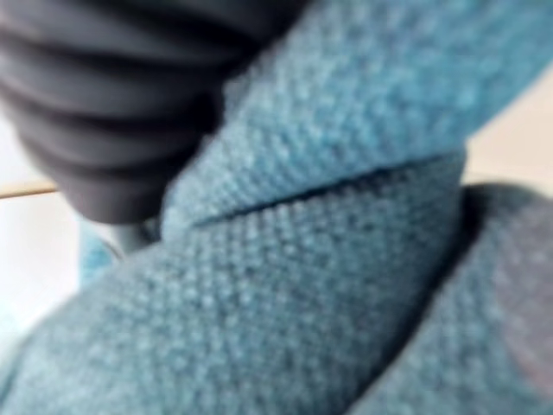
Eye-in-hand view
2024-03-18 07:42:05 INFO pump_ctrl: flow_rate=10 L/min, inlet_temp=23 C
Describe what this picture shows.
A blurry close-up shows folds of textured blue-grey fabric next to a dark ribbed object, with a pale background behind them.
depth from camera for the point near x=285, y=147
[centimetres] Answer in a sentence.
The depth is 4.6 cm.
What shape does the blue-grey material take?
It is in thick, rounded folds.
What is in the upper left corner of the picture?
It is a dark, ribbed object, out of focus.
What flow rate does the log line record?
10 L/min
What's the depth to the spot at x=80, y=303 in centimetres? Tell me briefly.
6.4 cm from the camera.
